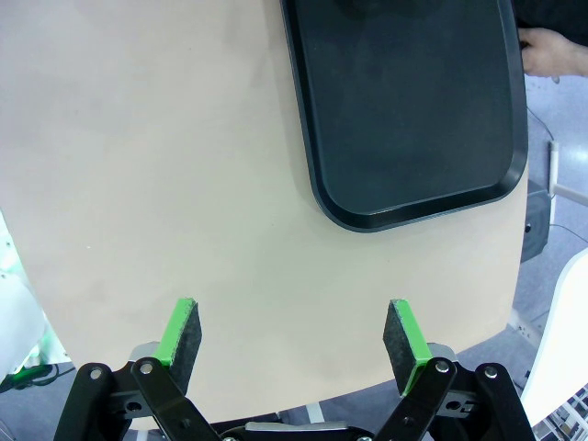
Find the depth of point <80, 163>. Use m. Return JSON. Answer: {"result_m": 0.252}
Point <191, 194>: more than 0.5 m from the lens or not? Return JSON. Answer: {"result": false}
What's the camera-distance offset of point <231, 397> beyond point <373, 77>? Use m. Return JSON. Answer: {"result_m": 0.099}
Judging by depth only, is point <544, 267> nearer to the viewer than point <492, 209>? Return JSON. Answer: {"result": false}
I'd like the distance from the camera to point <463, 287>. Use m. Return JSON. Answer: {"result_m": 0.379}
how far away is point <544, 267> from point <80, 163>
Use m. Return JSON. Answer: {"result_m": 2.168}
